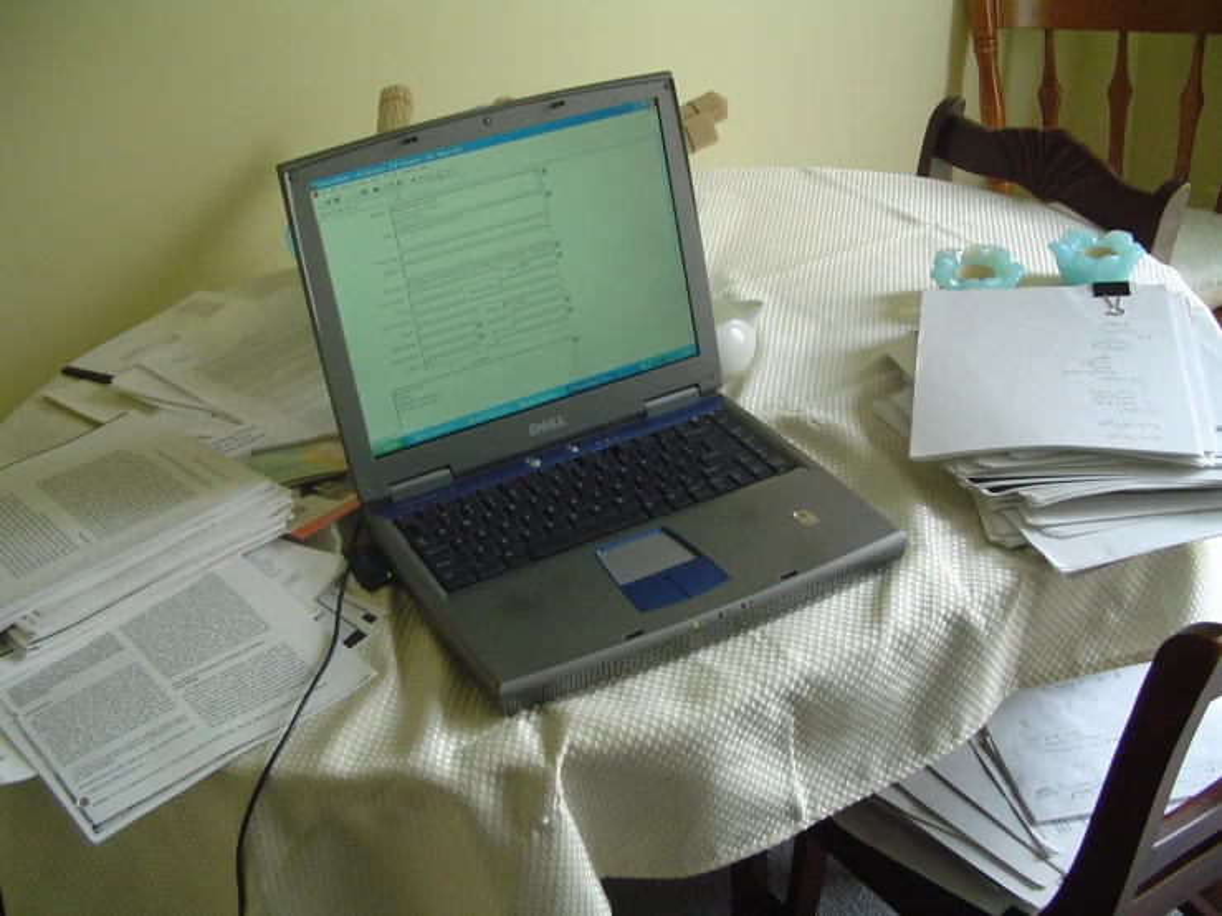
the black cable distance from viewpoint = 1.09 metres
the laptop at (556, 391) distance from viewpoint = 1.28 metres
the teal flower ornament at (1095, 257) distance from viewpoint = 1.46 metres
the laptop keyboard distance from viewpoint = 1.22 metres
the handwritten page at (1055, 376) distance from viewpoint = 1.26 metres
